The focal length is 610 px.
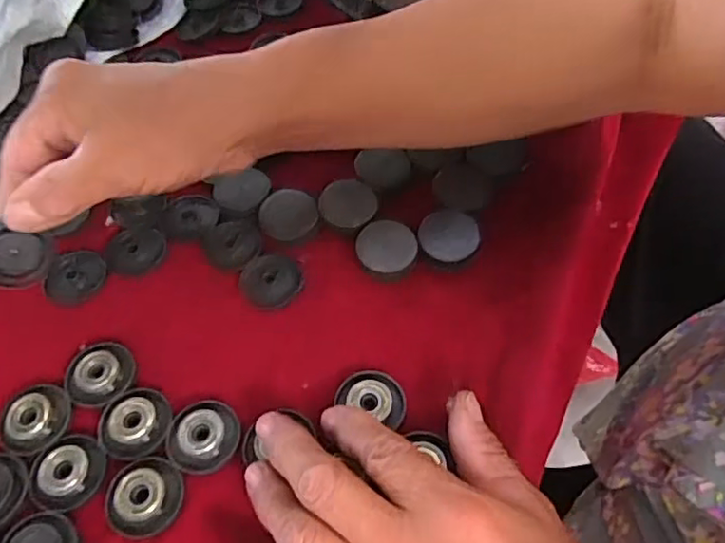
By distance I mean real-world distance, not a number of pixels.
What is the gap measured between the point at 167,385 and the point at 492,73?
0.739ft

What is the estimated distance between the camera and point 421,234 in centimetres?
33.5

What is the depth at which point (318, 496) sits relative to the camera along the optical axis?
0.778ft

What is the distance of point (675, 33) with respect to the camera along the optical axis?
0.273 meters

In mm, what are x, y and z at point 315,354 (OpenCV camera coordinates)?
(-23, 42, 316)

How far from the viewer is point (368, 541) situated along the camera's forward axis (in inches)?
8.95

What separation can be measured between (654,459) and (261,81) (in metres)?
0.286

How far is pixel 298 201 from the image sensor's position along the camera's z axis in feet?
1.155

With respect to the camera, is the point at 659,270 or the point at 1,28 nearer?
the point at 1,28

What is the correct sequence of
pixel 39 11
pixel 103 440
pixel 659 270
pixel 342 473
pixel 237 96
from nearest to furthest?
pixel 342 473, pixel 237 96, pixel 103 440, pixel 39 11, pixel 659 270

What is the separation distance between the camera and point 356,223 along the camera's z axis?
1.117 ft

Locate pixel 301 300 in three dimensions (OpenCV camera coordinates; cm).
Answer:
(-3.2, 1.5, 33.0)

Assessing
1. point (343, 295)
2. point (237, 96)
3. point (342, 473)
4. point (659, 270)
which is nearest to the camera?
point (342, 473)

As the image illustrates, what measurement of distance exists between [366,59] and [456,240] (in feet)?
0.356

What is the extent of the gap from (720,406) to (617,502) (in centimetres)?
8.5

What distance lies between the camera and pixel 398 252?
330mm

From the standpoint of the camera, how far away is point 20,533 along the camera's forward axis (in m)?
0.275

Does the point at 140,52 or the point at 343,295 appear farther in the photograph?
the point at 140,52

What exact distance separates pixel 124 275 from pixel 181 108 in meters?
0.123

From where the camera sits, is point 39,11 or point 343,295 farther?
point 39,11

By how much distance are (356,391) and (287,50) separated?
6.31 inches

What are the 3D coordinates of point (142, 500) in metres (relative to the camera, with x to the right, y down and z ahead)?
(-0.096, 0.099, 0.275)

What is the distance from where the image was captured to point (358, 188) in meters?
0.352
